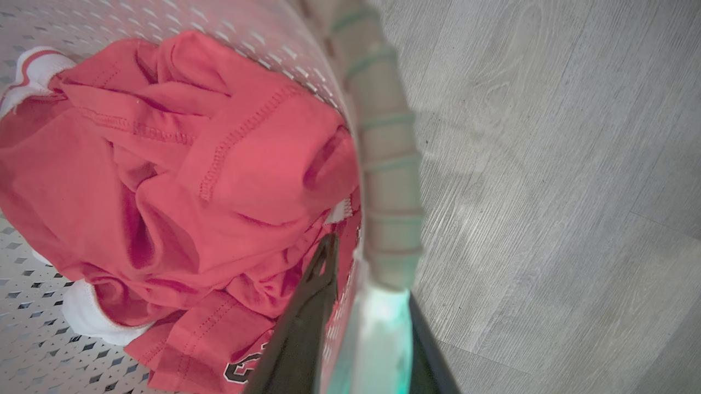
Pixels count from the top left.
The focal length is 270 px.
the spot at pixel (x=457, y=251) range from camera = 44.6 centimeters.
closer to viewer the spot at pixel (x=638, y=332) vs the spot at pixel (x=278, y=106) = The spot at pixel (x=278, y=106).
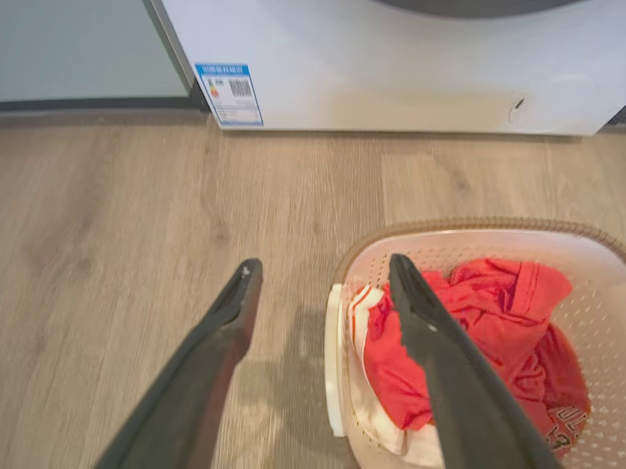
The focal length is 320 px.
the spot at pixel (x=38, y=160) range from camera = 55.8 centimeters.
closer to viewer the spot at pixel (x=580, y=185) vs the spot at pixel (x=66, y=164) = The spot at pixel (x=580, y=185).
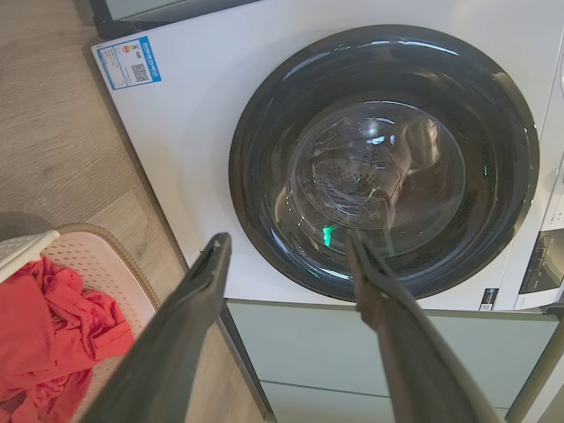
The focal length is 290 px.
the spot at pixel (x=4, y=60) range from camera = 39.5 centimeters.
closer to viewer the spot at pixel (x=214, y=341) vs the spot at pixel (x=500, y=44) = The spot at pixel (x=500, y=44).
